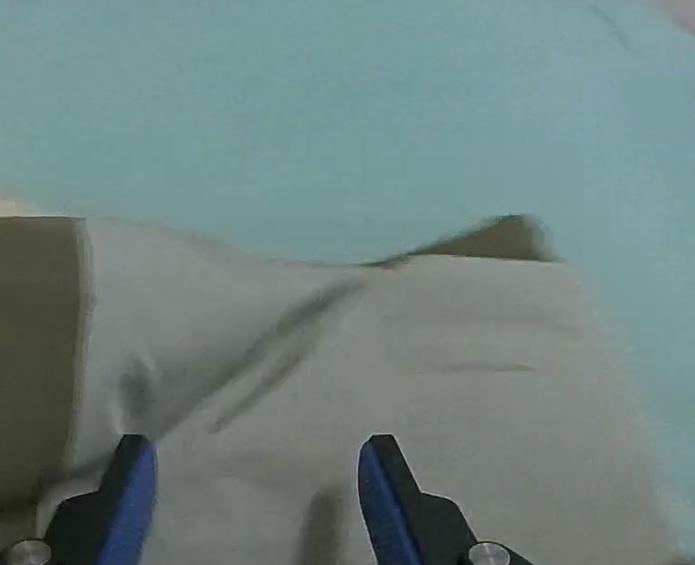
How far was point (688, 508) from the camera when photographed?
0.917ft

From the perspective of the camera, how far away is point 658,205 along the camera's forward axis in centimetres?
48.1

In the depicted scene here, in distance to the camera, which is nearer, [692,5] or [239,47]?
[239,47]

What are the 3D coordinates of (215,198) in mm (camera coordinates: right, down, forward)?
(-82, -53, 346)

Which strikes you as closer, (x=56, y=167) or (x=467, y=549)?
(x=467, y=549)

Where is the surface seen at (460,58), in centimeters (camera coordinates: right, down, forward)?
(12.6, -23.4, 55.6)

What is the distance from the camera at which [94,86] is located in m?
0.396

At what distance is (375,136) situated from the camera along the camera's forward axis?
16.75 inches

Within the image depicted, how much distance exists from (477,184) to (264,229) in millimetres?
175

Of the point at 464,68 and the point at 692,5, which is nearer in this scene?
the point at 464,68

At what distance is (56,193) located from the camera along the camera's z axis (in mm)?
319

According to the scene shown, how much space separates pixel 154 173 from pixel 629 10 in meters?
1.057

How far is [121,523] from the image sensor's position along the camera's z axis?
82mm

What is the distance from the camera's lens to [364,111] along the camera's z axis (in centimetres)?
44.6

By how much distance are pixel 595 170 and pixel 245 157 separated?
32.3cm

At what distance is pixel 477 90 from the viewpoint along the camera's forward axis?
51.8 centimetres

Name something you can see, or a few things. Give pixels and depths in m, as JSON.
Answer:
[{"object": "teal bed", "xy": [308, 69], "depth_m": 0.469}]

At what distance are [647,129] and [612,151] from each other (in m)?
0.117
